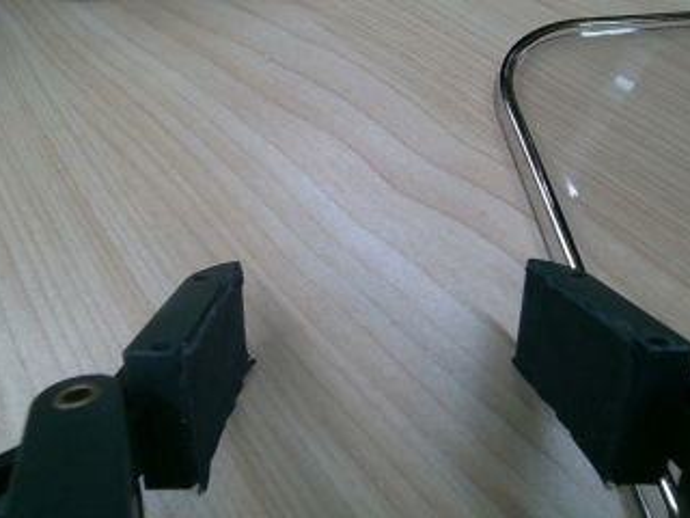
Say the depth of point [682, 89].
=> 0.150m
Say the depth of point [378, 171].
=> 0.133m
Say the depth of point [473, 115].
=> 0.145m
Say the depth of point [639, 398].
=> 0.062m
Say the depth of point [354, 467].
=> 0.093m
Say the depth of point [287, 63].
=> 0.158m
Point [365, 283] to point [682, 89], how far?
=> 0.125m
